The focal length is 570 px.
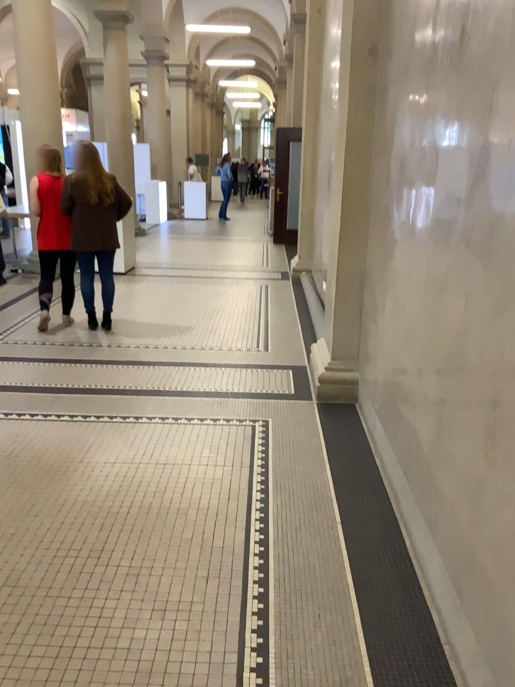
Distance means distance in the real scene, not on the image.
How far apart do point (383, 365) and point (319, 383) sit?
1.08 m

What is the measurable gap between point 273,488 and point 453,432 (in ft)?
3.62

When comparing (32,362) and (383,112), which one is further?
(32,362)

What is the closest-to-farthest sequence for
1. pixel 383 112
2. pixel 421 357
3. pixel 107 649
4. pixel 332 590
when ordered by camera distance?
pixel 107 649 → pixel 332 590 → pixel 421 357 → pixel 383 112

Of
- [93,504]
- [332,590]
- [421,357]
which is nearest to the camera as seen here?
[332,590]

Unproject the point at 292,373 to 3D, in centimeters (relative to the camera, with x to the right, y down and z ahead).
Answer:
(25, 23, 425)

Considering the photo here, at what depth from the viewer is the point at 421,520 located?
2.25 metres

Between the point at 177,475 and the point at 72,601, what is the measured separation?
0.91 m

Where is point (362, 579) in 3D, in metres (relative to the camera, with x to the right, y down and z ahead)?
(0.39, 0.91, 2.18)

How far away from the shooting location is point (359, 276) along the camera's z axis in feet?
12.1

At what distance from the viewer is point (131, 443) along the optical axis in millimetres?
3182

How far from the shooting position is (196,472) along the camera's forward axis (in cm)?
289

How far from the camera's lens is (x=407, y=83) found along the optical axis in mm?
2684

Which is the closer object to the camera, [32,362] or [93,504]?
[93,504]

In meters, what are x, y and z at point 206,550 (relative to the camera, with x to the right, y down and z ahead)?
(-0.21, 0.84, 2.32)

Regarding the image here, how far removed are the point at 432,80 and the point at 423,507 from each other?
5.59ft

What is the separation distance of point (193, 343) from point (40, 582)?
9.50 ft

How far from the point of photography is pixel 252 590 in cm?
212

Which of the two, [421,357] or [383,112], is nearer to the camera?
[421,357]

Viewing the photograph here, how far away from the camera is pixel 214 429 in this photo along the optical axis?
11.1ft

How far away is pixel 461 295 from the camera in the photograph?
6.22ft

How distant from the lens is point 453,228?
6.57ft

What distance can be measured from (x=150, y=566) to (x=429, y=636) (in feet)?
3.42
